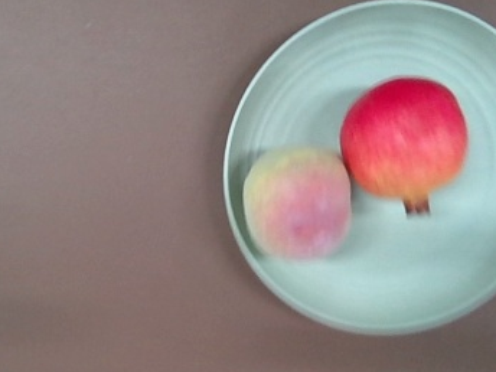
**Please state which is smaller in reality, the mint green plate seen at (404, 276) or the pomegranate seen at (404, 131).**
the pomegranate

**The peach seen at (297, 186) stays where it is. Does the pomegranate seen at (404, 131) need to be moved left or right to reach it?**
left

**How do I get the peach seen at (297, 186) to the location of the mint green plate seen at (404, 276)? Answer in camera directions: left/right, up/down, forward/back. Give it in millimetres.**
87 millimetres to the right, 59 millimetres down and 61 millimetres forward

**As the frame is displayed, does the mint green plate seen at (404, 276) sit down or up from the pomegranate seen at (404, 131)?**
down

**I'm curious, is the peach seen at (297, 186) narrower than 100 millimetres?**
yes

